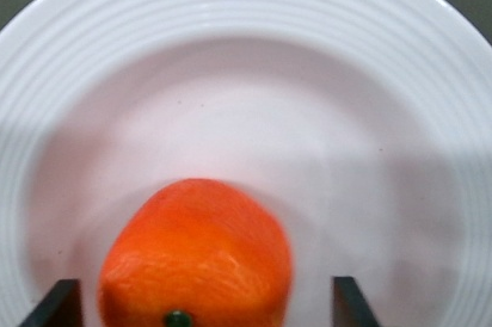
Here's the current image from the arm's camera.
For the fingers to line up with the glossy white ridged-rim plate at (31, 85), the hand should shift 5.9 centimetres to the left.
Measured from the fingertips in the gripper frame, the small round bright-orange fruit lies 0.1 centimetres to the left, 1.8 centimetres up and 2.7 centimetres back.
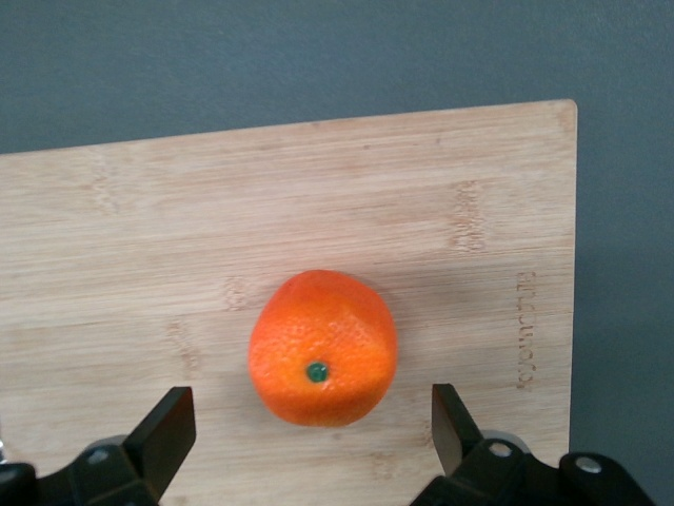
For the fingers to line up with the orange, the hand should shift 0.3 centimetres to the right.
